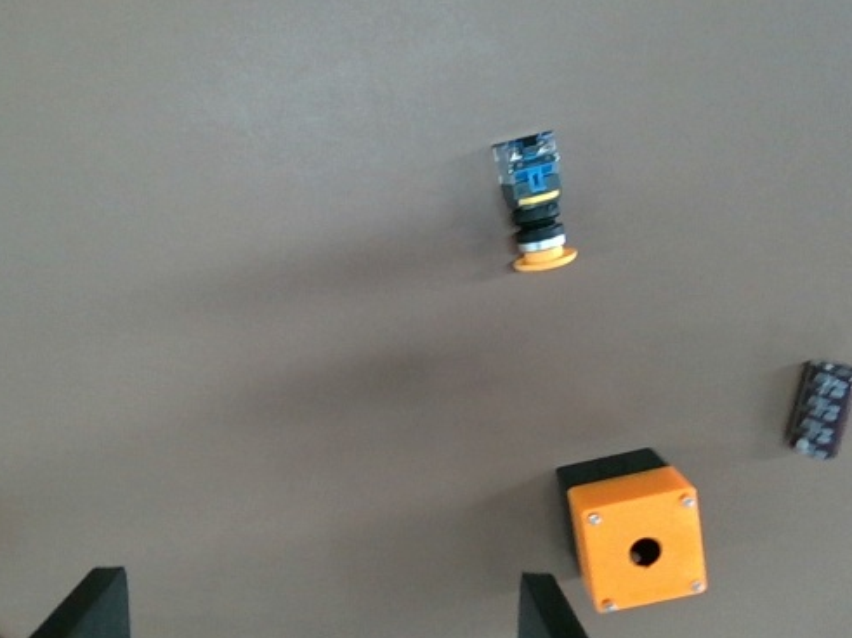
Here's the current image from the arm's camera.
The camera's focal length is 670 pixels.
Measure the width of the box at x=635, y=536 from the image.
7.9 centimetres
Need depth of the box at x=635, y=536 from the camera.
42.5 centimetres
